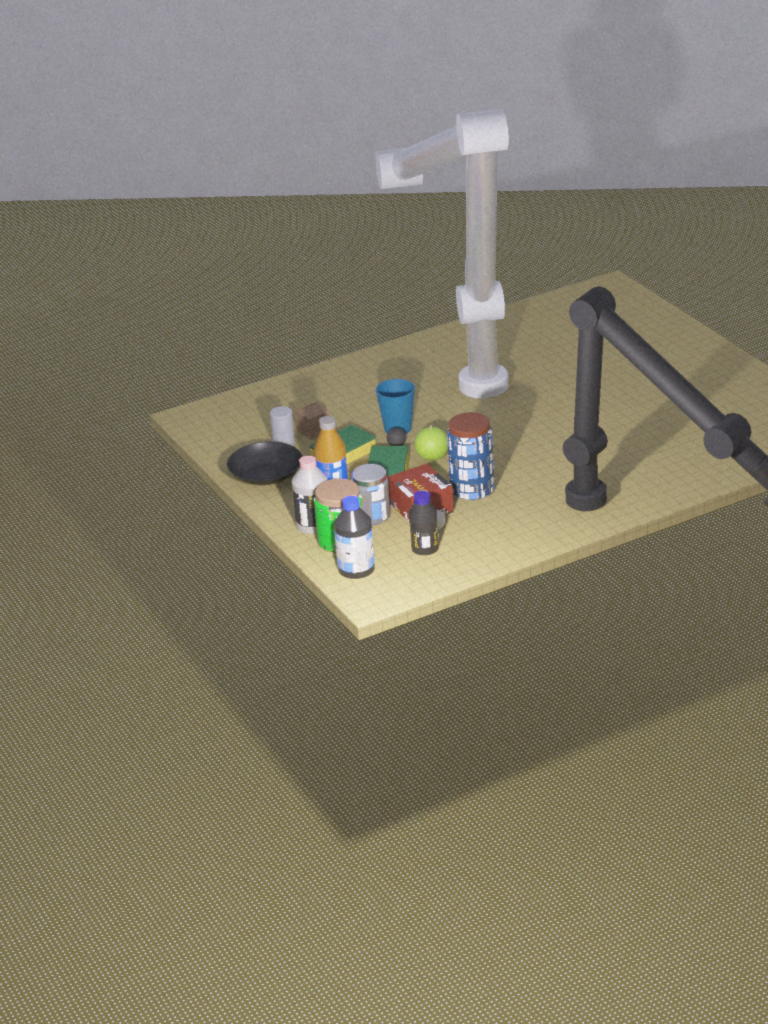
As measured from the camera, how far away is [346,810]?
485.4cm

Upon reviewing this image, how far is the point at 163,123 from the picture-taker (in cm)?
759.3

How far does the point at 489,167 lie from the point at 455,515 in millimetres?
674

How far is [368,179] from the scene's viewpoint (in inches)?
300.54

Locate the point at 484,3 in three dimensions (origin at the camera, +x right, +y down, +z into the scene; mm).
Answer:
(329, -1667, 7262)

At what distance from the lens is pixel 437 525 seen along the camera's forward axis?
4.10m

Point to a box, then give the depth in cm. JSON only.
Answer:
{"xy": [419, 482], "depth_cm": 421.7}

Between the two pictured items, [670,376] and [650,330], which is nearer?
[670,376]

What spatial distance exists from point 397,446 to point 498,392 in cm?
32.8

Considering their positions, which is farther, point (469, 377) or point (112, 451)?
point (112, 451)

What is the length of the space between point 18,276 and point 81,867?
3.00 meters

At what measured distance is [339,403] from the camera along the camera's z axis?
15.182 ft

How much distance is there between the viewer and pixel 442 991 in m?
4.37

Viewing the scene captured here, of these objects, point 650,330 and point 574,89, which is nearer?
point 650,330

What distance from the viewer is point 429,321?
6.82 m

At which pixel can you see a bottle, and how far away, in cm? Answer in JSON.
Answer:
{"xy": [354, 540], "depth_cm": 401.8}

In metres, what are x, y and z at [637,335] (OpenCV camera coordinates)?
(0.453, -0.315, 3.959)

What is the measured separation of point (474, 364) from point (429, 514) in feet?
2.00

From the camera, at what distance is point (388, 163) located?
178.85 inches
